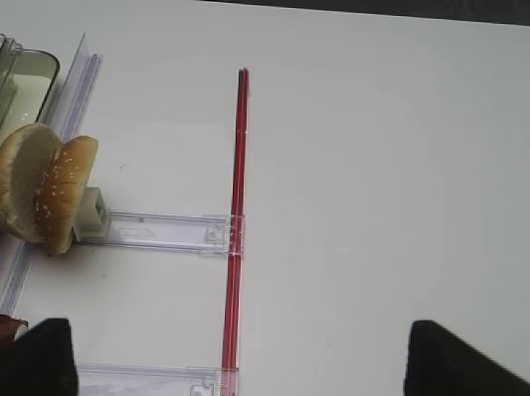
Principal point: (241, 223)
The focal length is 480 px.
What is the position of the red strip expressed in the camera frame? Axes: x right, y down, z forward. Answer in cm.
(-0.8, 8.1, 36.0)

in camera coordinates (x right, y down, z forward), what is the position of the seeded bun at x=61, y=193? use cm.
(-12.1, -2.0, 32.6)

